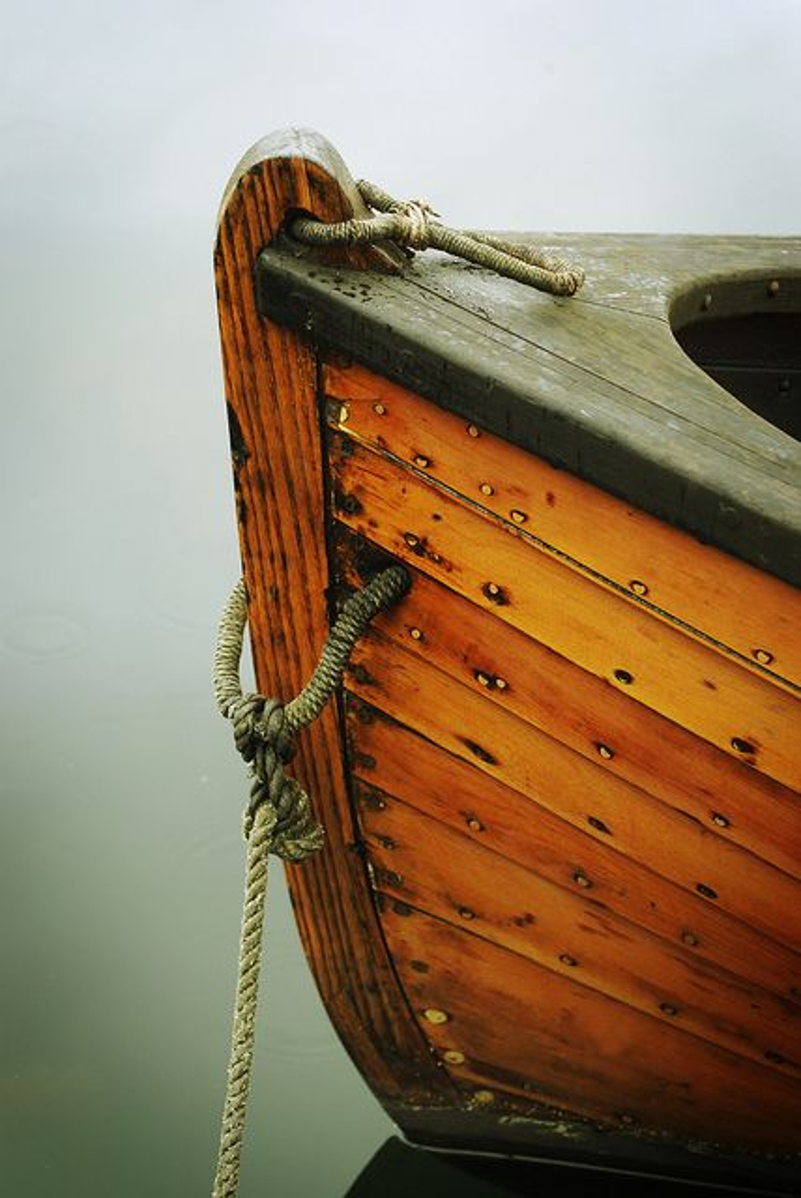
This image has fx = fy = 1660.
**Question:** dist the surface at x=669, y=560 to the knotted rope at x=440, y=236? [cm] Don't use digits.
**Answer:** Thirty-two centimetres.

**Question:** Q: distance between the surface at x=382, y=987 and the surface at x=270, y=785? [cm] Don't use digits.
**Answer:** Thirty-six centimetres.

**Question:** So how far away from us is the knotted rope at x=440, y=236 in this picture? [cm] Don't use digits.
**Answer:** One hundred thirty-one centimetres.

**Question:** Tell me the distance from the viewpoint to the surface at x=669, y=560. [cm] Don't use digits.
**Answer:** One hundred twenty-one centimetres.

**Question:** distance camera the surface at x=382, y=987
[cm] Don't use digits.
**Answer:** One hundred fifty-nine centimetres.

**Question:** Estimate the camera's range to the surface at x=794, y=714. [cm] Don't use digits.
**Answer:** One hundred twenty-two centimetres.

